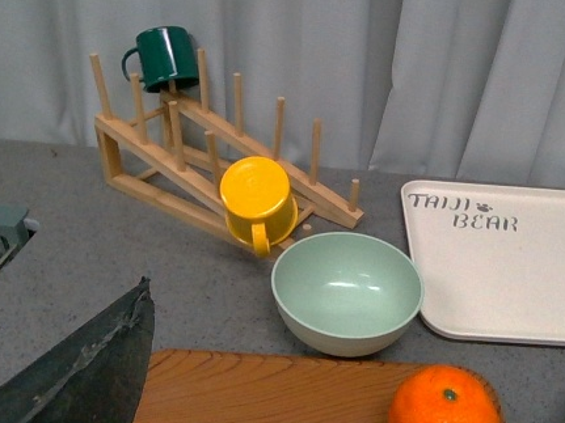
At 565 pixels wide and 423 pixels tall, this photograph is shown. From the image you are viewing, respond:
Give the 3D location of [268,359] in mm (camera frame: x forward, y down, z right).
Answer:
(449, 126, -12)

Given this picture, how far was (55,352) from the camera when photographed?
8.0cm

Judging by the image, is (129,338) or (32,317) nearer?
(129,338)

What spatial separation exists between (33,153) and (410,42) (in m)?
0.556

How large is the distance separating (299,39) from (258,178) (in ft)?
0.827

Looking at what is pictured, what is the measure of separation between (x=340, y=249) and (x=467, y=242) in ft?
0.609

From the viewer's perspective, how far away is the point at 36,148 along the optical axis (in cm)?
79.7

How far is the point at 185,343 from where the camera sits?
480mm

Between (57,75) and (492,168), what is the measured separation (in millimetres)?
629

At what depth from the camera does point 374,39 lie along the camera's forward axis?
0.659 metres

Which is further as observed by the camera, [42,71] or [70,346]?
[42,71]

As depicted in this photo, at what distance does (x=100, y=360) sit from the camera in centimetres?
7.9

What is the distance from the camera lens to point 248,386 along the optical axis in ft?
1.399

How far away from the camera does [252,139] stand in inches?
27.06

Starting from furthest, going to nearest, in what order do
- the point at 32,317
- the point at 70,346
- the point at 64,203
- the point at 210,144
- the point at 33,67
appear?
the point at 33,67
the point at 64,203
the point at 210,144
the point at 32,317
the point at 70,346

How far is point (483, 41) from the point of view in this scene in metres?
0.644

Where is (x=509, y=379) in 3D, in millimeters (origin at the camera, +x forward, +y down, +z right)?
(450, 149, 201)

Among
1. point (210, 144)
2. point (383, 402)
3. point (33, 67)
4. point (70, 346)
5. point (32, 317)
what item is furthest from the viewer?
point (33, 67)

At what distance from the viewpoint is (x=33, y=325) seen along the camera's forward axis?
0.498m

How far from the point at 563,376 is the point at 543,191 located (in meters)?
0.326

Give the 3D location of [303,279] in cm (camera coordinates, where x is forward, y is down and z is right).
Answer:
(50.8, 6.6, 2.1)

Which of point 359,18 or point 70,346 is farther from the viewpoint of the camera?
point 359,18

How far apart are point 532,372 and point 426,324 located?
0.102 m
